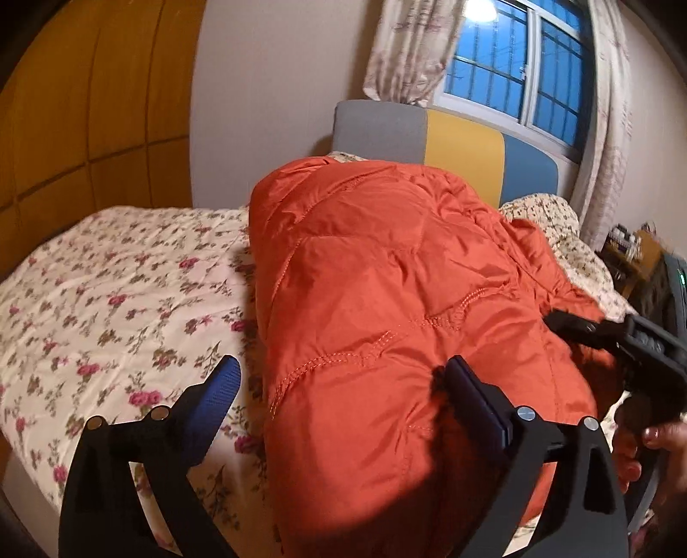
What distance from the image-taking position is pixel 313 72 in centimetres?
102.4

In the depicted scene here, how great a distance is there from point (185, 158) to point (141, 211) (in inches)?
43.57

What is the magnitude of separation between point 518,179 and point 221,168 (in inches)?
63.21

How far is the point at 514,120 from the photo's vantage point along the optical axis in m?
1.064

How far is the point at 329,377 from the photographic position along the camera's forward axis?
0.101 meters

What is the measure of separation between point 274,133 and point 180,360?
4.567 feet

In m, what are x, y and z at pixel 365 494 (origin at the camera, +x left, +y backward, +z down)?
(-0.007, -0.068, 0.070)

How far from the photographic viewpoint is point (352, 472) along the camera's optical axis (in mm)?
74

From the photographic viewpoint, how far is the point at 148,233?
0.391 m

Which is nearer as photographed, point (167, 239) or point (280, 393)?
point (280, 393)

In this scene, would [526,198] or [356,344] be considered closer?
[356,344]

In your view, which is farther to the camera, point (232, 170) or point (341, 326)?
point (232, 170)

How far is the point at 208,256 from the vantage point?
340 millimetres

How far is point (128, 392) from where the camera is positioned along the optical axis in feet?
0.505

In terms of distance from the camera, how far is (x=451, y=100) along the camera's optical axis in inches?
42.60

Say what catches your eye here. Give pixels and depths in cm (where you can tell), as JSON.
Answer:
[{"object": "cluttered side table", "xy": [636, 253]}, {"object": "window", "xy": [515, 73]}, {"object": "floral bedspread", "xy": [107, 279]}, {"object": "floral pillow", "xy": [550, 215], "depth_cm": 92.9}, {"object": "puffy orange quilted jacket", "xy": [387, 279]}]

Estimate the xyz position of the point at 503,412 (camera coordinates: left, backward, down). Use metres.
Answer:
(-0.052, -0.068, 0.041)

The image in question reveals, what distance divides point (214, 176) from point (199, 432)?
1691 mm
